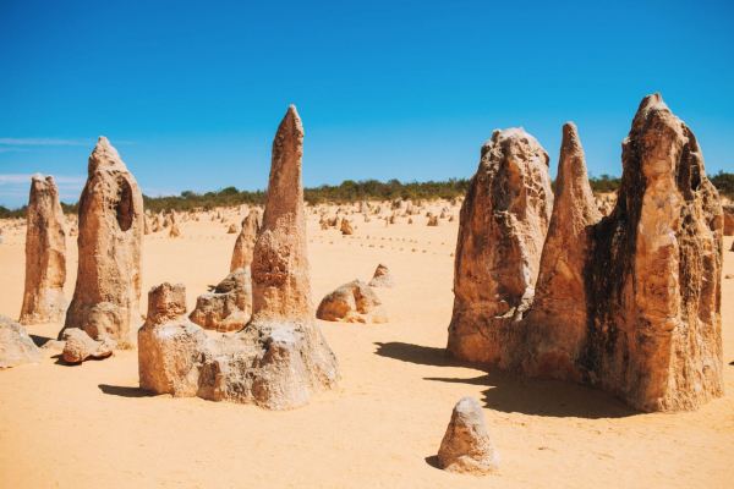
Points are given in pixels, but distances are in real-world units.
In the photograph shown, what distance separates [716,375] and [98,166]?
9268 mm

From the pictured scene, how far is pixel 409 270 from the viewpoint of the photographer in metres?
20.4

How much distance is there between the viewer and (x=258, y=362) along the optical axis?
721 centimetres

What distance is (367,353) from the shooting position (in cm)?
1012

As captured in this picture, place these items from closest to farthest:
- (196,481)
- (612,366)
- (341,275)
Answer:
1. (196,481)
2. (612,366)
3. (341,275)

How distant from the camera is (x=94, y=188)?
10055mm

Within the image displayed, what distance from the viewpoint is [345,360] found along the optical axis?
9.62m

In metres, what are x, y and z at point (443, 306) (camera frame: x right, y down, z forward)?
(1.80, 1.45, 15.05)

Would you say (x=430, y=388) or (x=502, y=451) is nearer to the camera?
(x=502, y=451)

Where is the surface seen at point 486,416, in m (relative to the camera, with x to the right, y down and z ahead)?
(1.33, 1.92, 7.14)

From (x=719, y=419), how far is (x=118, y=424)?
629 centimetres

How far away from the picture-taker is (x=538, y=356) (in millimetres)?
8555

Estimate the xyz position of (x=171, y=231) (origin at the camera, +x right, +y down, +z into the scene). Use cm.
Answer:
(-903, -59, 2961)

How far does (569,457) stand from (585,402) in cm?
170

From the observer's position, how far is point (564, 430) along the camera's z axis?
6758 mm

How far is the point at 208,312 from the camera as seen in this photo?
1162cm

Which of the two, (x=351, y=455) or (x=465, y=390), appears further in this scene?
(x=465, y=390)

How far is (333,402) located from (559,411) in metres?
2.61

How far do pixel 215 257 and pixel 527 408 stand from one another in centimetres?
1734

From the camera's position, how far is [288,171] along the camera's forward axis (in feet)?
26.8

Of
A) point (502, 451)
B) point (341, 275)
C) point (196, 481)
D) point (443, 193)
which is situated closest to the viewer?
point (196, 481)

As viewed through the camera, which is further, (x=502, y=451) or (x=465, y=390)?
(x=465, y=390)

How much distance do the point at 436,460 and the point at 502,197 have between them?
15.9 ft
